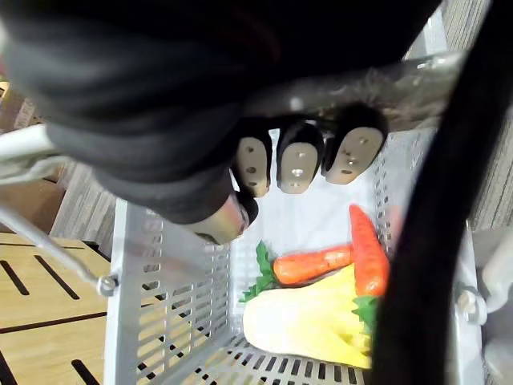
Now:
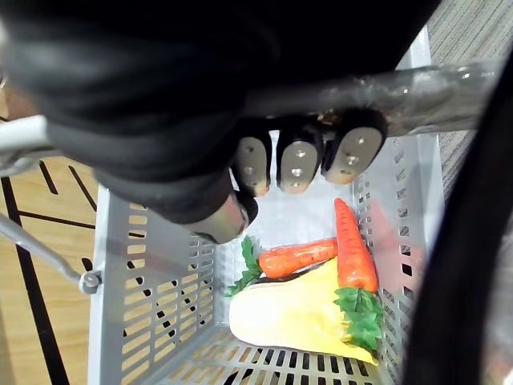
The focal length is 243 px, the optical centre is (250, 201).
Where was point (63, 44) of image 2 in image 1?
on the gripper
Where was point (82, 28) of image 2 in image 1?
on the gripper
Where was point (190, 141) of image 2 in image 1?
on the gripper
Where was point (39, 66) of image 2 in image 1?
on the gripper
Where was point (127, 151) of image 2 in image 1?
on the gripper
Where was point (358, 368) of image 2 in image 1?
out of view
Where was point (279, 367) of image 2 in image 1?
out of view
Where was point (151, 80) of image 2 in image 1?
on the gripper
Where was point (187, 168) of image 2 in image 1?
on the gripper
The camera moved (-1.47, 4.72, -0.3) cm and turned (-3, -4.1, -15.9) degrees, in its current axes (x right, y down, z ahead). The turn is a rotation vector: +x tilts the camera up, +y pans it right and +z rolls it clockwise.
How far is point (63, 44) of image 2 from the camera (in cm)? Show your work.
Match in image 1: it moves with the camera, so can't triangulate
Depth ≈ 3.8 cm
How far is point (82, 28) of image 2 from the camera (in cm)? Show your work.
Match in image 1: it moves with the camera, so can't triangulate
Depth ≈ 3.7 cm
